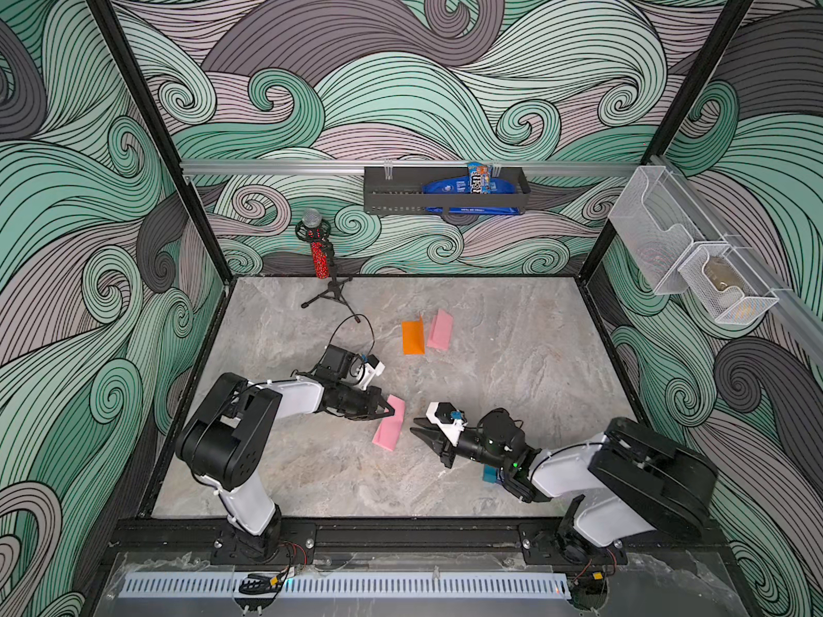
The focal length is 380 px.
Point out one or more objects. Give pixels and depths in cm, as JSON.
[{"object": "microphone on tripod", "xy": [313, 228], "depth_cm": 100.3}, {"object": "small clear plastic bin", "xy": [724, 284], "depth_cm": 67.1}, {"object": "blue snack packet", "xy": [479, 181], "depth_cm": 91.7}, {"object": "white slotted cable duct", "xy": [303, 584], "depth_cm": 71.1}, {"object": "large clear plastic bin", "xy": [657, 225], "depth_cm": 80.1}]
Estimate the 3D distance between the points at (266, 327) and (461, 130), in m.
0.75
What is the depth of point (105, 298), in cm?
74.7
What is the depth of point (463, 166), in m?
0.97
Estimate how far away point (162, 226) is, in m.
0.94
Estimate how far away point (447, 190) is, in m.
0.94
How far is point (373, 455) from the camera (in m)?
0.87
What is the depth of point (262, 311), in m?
1.15
